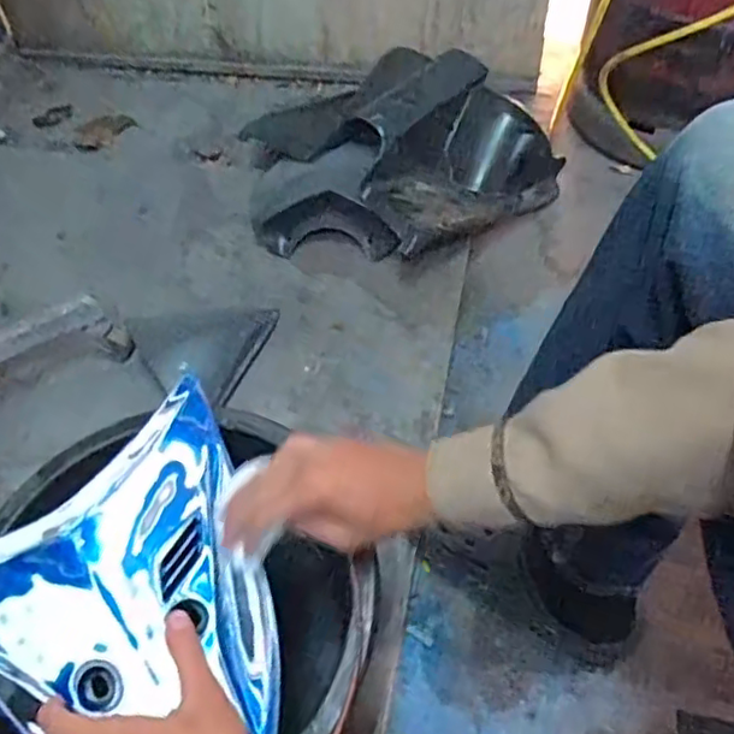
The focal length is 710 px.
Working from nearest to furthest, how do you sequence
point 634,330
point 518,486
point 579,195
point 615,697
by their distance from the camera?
point 518,486, point 634,330, point 615,697, point 579,195

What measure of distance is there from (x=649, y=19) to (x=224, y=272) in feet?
2.364

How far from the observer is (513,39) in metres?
1.186

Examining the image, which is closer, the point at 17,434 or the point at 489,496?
the point at 489,496

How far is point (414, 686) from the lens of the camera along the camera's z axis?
2.452ft

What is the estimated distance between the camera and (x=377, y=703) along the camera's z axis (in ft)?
2.416

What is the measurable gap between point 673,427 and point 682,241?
139mm

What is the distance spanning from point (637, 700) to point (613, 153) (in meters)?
0.798

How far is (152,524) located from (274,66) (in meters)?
1.011

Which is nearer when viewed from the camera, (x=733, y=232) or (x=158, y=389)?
(x=733, y=232)

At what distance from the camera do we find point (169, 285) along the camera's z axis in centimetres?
107.5

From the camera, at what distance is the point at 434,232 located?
3.213 feet

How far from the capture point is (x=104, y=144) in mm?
1250

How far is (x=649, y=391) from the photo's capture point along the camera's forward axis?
41.4 centimetres

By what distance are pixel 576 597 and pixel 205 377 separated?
516mm

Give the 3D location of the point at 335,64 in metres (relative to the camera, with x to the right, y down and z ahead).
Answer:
(-0.057, -0.540, 1.267)

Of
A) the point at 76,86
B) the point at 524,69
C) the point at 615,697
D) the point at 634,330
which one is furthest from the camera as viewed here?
the point at 76,86

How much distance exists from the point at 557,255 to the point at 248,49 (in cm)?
68.3

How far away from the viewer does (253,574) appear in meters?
0.518

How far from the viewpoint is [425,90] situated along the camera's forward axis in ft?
3.521

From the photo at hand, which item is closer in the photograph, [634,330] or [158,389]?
[634,330]

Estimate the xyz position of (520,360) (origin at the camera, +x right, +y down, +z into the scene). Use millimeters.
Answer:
(208, -9, 962)

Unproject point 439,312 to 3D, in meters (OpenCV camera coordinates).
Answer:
(0.101, -0.076, 0.980)
